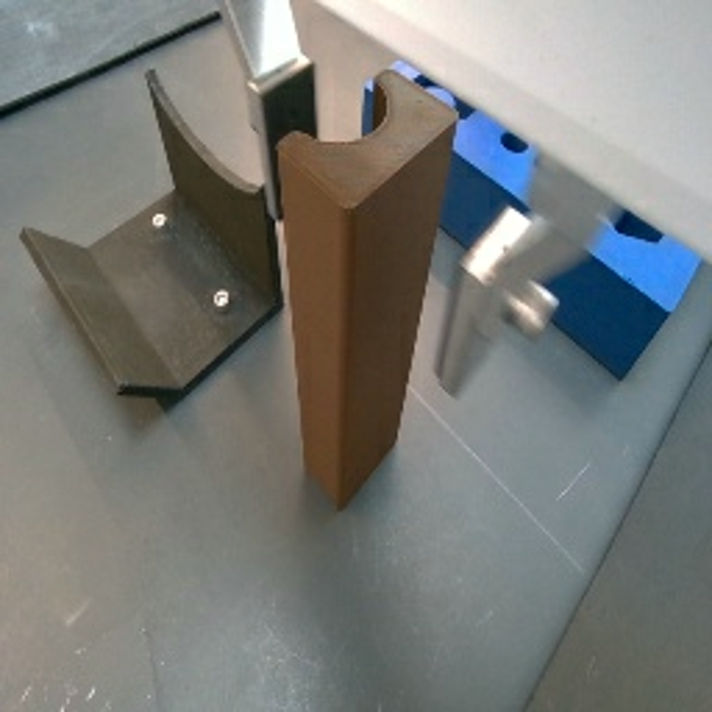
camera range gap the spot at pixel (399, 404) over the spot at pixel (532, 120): 5.6 inches.
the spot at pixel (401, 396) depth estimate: 8.4 inches.
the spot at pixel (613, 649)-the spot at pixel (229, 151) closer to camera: The spot at pixel (613, 649).
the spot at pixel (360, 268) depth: 4.8 inches.
